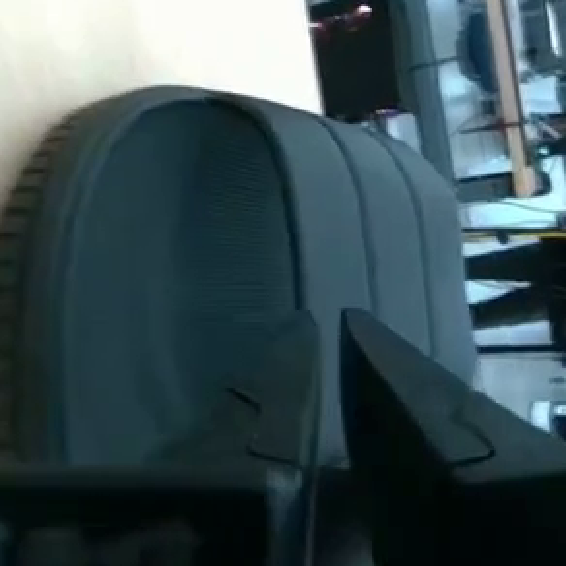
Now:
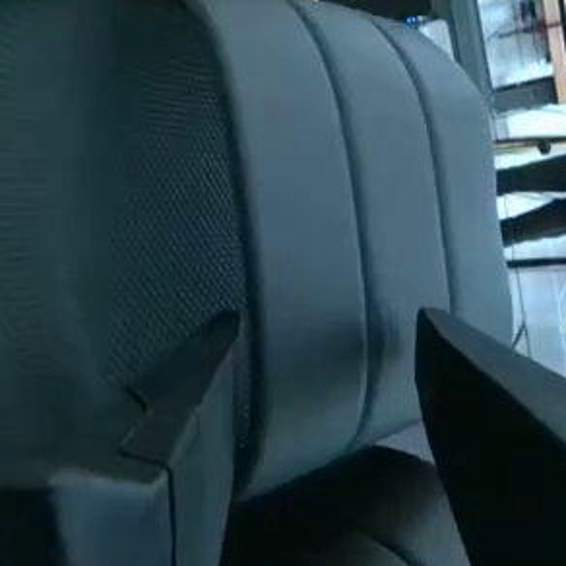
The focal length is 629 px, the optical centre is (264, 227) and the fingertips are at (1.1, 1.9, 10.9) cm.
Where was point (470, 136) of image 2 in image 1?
[439, 226]
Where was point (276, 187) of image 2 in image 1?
[318, 258]
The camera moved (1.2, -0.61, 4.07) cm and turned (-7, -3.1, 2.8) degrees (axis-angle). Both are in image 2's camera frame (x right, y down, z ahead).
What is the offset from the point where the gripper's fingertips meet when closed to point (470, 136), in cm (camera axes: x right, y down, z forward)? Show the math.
Same point in image 1: (439, 226)
Lens distortion: small
Without the rotation = (439, 226) rotated by (7, 3.1, -2.8) degrees = (476, 138)
Disparity in x = 476 - 470 = 6 px, too small to triangulate
Depth ≈ 14.0 cm
Right of the camera = (x - centre x) × depth / focal length = (470 - 264) × 14.0 / 629 = 4.6 cm
Down from the camera = (y - centre y) × depth / focal length = (136 - 227) × 14.0 / 629 = -2.0 cm
Offset = (right, down, depth) - fingertips = (4.6, -2.0, 14.0) - (1.1, 1.9, 10.9) = (3.5, -3.9, 3.1) cm
Between the fingers? no
